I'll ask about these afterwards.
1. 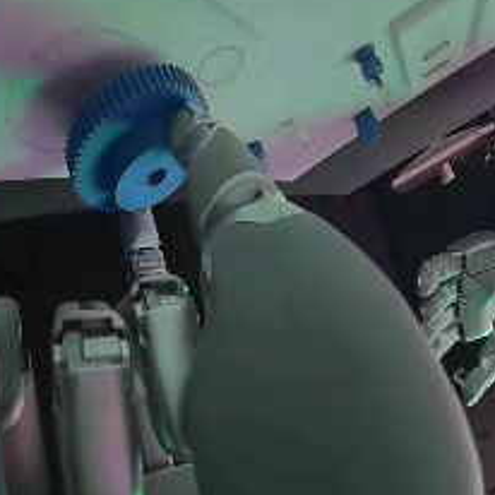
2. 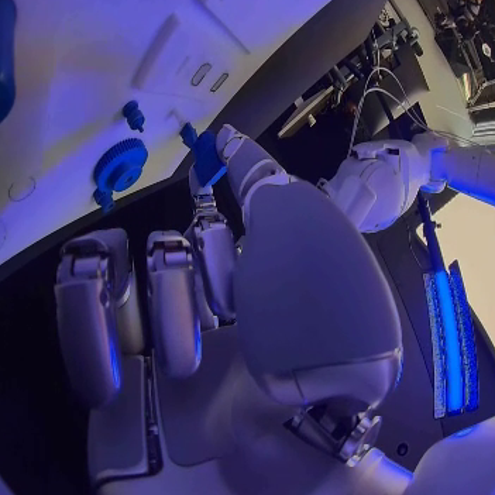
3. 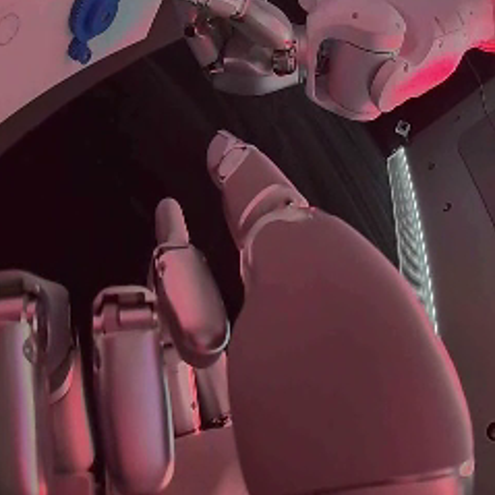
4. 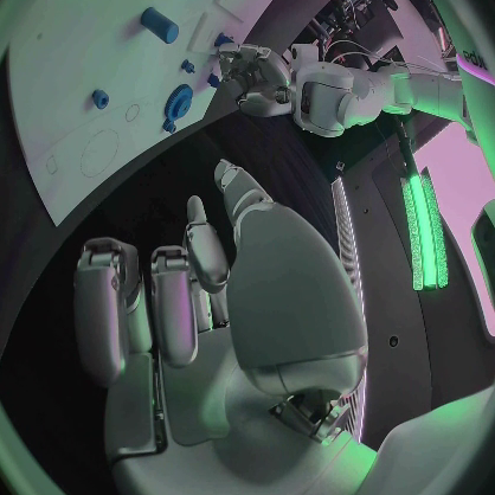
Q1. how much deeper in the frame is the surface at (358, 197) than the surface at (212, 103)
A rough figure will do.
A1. The surface at (358, 197) is farther by 1.52 metres.

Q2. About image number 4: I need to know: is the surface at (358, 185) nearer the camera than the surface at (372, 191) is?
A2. no

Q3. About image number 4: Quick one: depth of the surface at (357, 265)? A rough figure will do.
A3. That's 1.43 metres.

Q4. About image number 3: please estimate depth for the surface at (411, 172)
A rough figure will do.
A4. About 2.24 metres from the camera.

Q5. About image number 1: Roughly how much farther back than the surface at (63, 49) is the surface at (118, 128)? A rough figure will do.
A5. By about 0.02 metres.

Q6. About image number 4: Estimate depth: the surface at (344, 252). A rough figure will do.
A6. Depth: 1.66 metres.

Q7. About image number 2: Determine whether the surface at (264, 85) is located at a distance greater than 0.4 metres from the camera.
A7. no

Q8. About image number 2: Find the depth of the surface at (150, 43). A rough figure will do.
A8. Maybe 0.08 metres.

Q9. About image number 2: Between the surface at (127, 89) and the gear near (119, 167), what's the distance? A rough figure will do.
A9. It comes to 0.07 metres.

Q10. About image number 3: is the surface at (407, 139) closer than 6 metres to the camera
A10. yes

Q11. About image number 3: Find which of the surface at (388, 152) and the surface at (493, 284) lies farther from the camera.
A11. Looks like the surface at (388, 152).

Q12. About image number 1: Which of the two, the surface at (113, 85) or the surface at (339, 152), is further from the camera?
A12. The surface at (339, 152) is deeper.

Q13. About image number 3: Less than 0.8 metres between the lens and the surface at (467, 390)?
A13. no

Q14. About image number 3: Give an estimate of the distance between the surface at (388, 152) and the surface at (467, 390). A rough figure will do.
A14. Straight line: 2.13 metres.

